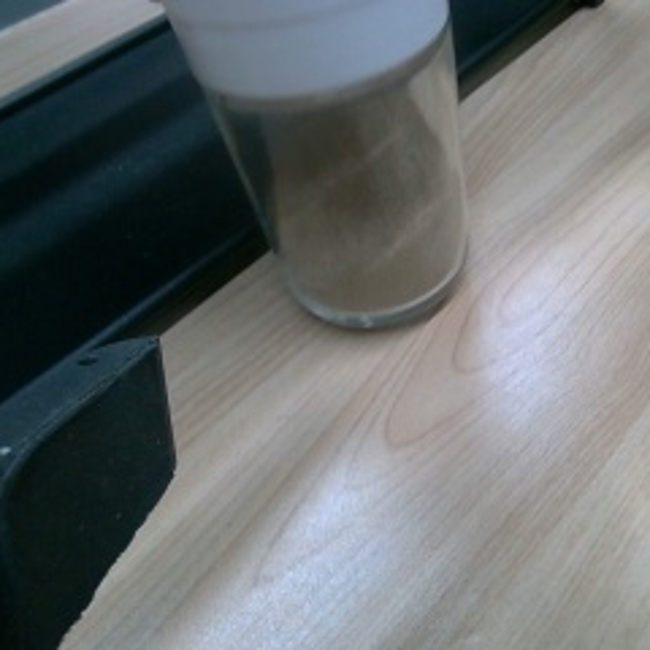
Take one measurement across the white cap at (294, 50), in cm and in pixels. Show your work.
Physical size ≈ 4.8 cm
Opposite edges: (185, 50), (421, 50)
Size in pixels = 421 − 185 = 236 px
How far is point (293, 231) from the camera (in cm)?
15.3
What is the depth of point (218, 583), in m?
0.14
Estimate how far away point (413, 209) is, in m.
0.15
